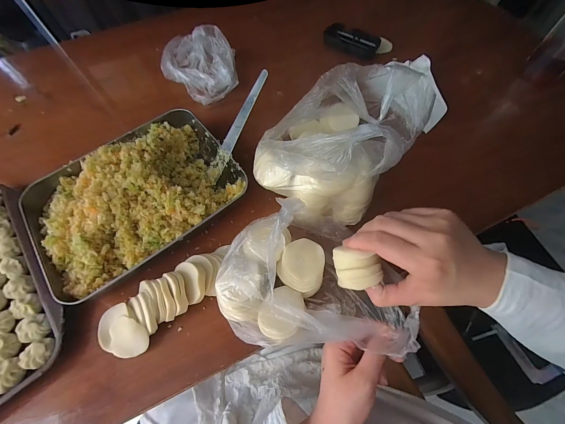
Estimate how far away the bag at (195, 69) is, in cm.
47.2
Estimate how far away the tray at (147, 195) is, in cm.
34.2
